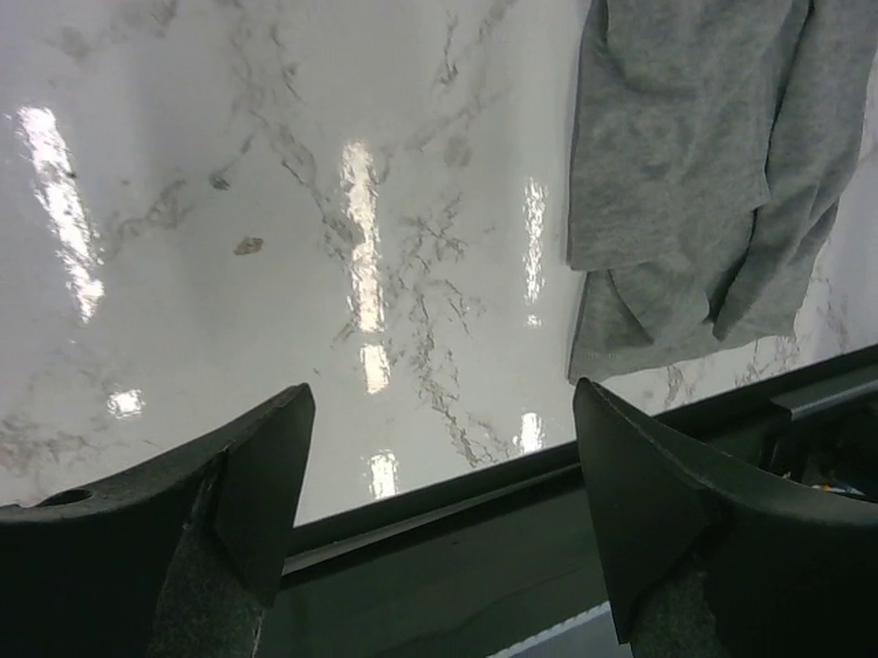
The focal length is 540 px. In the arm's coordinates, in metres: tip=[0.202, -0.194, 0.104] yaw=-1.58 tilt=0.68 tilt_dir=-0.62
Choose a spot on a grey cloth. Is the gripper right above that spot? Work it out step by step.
Grey cloth: pixel (718, 136)
Spot straight below the gripper: (349, 308)
Offset right in the picture ≈ 0.198 m
Offset up in the picture ≈ 0.069 m
Picture right, in the arm's axes = (cos(yaw), sin(yaw)) = (cos(-1.58), sin(-1.58)) = (-0.009, -1.000)
Picture up, in the arm's axes = (-sin(yaw), cos(yaw)) = (1.000, -0.009)
Move = offset right × picture right + offset up × picture up = 0.198 × (-0.009, -1.000) + 0.069 × (1.000, -0.009) = (0.067, -0.199) m
Target = tip + move = (0.202, -0.194) + (0.067, -0.199) = (0.269, -0.393) m
Length of the move = √(0.067² + (-0.199)²) = 0.210 m
Lined up (within 0.02 m)? 0.210 ≥ 0.02, so no
